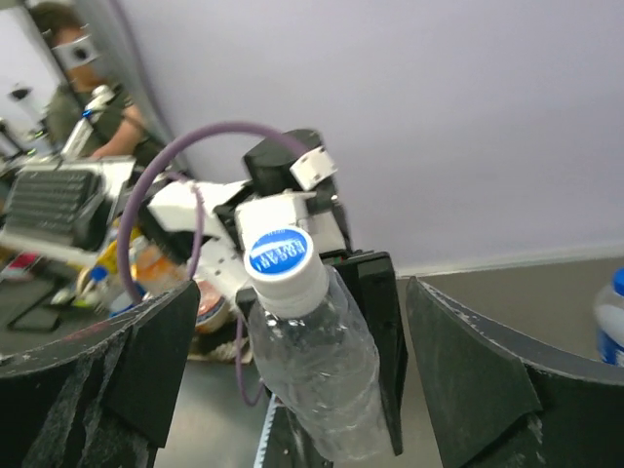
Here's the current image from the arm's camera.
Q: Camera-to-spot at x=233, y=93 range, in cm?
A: 68.8 centimeters
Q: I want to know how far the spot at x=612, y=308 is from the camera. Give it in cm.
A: 42.4 centimeters
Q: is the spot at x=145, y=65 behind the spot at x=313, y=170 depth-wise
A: yes
